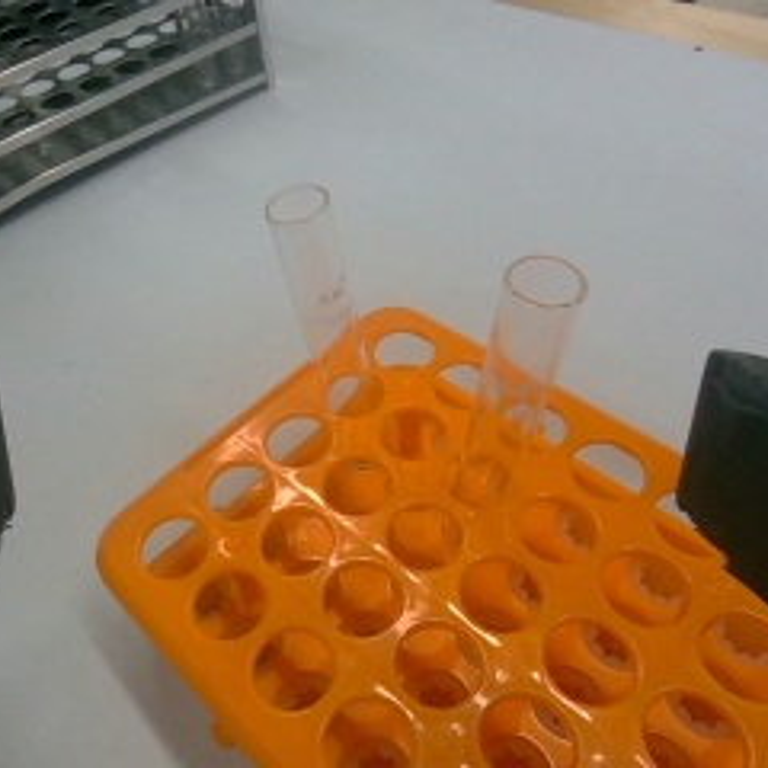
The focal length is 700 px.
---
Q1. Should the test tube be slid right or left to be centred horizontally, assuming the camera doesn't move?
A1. left

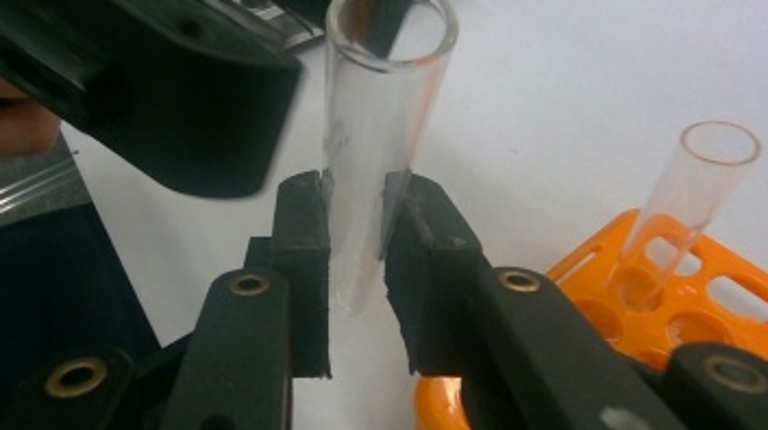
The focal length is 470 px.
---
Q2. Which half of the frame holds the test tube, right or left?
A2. right

